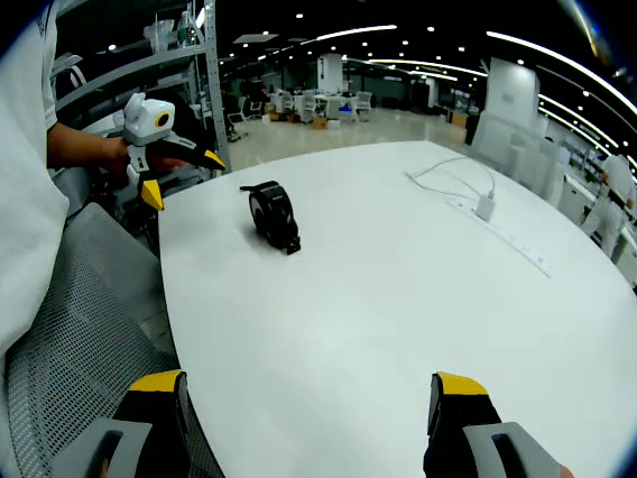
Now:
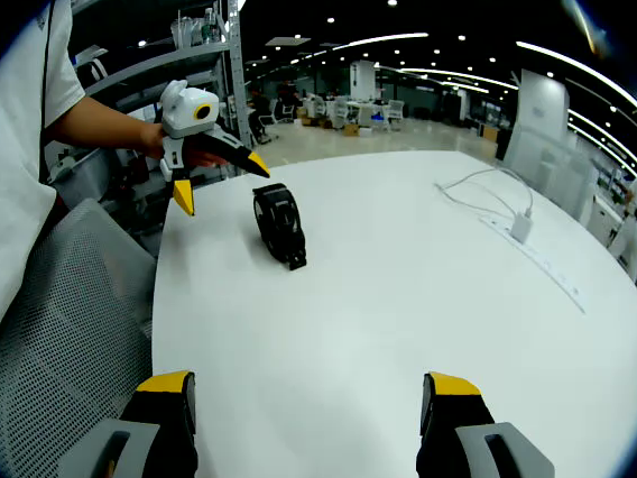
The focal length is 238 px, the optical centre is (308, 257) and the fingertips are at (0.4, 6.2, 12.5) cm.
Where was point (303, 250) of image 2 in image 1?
[297, 237]
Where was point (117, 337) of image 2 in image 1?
[131, 333]
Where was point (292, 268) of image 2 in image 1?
[288, 253]
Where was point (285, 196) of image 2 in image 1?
[279, 192]
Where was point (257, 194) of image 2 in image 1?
[253, 191]
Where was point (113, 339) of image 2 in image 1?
[128, 335]
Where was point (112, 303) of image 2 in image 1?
[123, 300]
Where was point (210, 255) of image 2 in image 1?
[212, 248]
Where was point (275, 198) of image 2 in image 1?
[271, 193]
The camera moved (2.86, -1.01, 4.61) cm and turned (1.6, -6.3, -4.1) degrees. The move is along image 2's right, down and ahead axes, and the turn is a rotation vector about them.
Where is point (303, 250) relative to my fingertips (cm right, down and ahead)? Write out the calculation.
Match in image 1: (297, 237)
Lens distortion: small
Without the rotation = (297, 237) rotated by (-1.6, 6.3, 4.1) degrees = (324, 244)
Shift in x = 324 − 303 = 21 px
Pixels from centre = 324 − 308 = 16 px
Depth = (focal length × move right − pixels from centre × move ahead) / shift = (238 × 2.86 − 16 × 4.61) / 21 = (680.68 − 73.76) / 21 = 606.92 / 21 = 28.9 cm
Right of the camera = (x − centre x) × depth / focal length = (303 − 308) × 28.9 / 238 = -0.6 cm
Down from the camera = (y − centre y) × depth / focal length = (250 − 257) × 28.9 / 238 = -0.8 cm
From the fingertips = (right, down, depth) − fingertips = (-0.6, -0.8, 28.9) − (0.4, 6.2, 12.5) = (-1.0, -7.0, 16.4) cm
Between the fingers? no
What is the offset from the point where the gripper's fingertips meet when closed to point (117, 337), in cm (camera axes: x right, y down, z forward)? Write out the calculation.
Match in image 1: (131, 333)
Lens distortion: too large to triangulate
Depth by eye ≈ 19.4 cm
Right of the camera ≈ -21.8 cm
Down from the camera ≈ 9.1 cm
From the fingertips = (right, down, depth) − fingertips = (-21.8, 9.1, 19.4) − (0.4, 6.2, 12.5) = (-22.2, 2.9, 6.9) cm
Between the fingers? no
